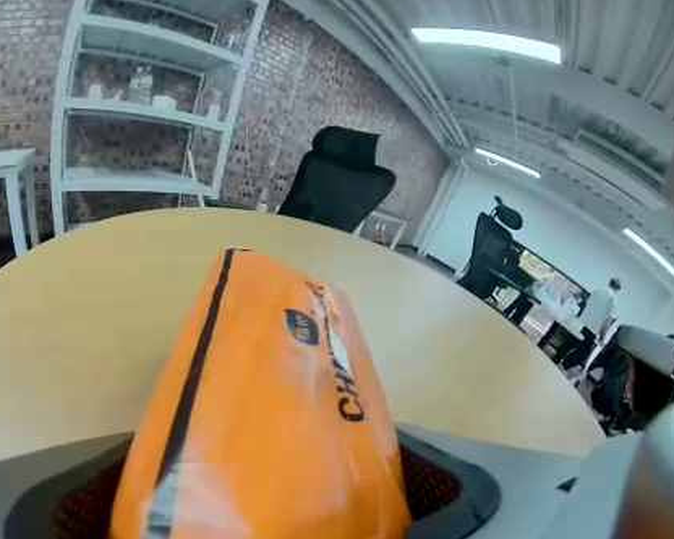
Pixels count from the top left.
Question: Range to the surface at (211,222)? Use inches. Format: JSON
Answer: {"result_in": 16.3}

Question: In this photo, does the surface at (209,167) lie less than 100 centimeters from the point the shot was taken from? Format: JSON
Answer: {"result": false}

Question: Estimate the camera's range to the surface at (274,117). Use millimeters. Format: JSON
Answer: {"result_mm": 2075}

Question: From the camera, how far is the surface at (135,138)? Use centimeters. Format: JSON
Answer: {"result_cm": 125.7}

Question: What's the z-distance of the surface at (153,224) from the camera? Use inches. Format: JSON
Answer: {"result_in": 12.7}

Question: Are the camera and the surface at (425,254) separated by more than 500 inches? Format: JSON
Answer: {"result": false}

